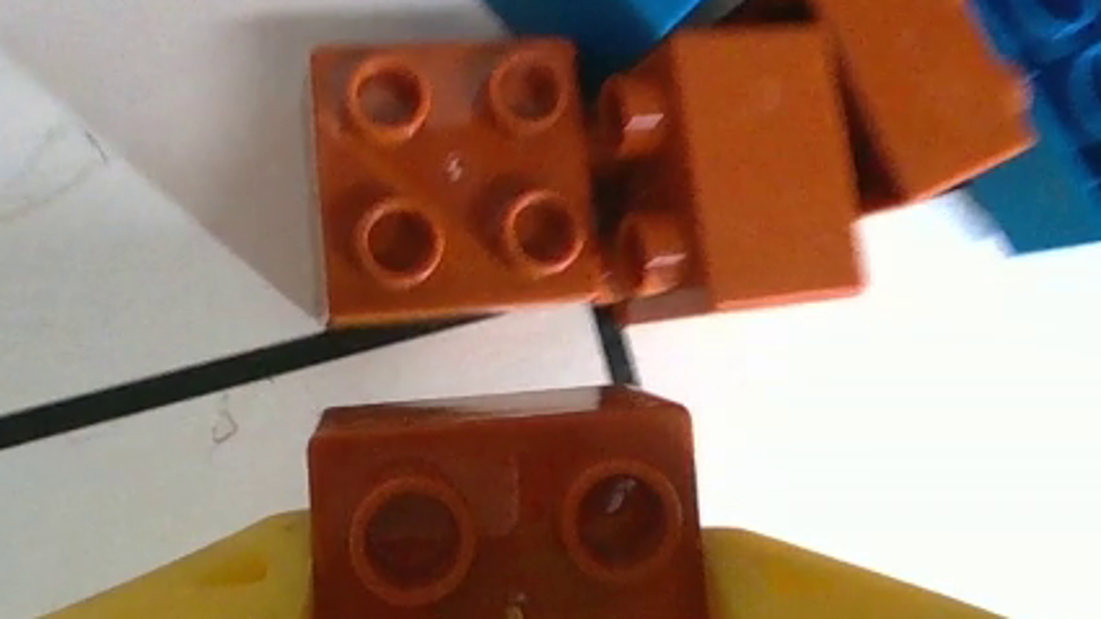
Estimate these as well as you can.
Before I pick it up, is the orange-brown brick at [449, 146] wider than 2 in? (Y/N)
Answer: N
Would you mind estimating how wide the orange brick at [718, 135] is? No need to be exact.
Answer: 1 in
